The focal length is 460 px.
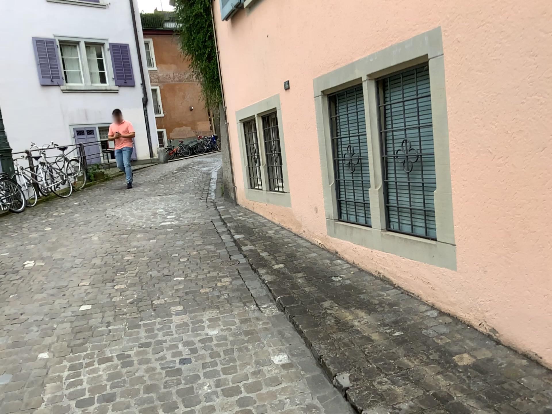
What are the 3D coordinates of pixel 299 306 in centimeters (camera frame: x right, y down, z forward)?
(19, 66, 307)

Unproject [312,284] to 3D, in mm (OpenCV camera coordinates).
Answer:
(307, 574, 3395)

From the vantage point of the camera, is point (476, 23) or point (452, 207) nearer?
point (476, 23)

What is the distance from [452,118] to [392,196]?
886 mm

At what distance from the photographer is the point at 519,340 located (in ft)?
7.66

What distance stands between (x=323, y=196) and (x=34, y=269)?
281cm

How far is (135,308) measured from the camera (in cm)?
334

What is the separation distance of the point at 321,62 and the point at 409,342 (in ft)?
7.73

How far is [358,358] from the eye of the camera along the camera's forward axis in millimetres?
2410

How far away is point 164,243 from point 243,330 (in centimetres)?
231

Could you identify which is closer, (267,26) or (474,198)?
(474,198)

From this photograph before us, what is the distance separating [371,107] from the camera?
3281 millimetres

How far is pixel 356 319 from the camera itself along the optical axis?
2.81 m

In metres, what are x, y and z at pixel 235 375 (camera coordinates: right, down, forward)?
(-0.19, 0.89, 2.43)

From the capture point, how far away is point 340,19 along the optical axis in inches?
135

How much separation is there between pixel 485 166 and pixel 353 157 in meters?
1.44

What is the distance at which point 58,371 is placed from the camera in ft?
8.43

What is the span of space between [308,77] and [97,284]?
2553mm

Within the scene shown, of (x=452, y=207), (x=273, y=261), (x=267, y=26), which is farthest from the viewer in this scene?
(x=267, y=26)

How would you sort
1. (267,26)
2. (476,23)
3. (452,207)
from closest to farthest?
(476,23)
(452,207)
(267,26)

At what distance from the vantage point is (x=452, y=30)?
2434 millimetres

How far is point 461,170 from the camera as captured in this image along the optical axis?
253 cm
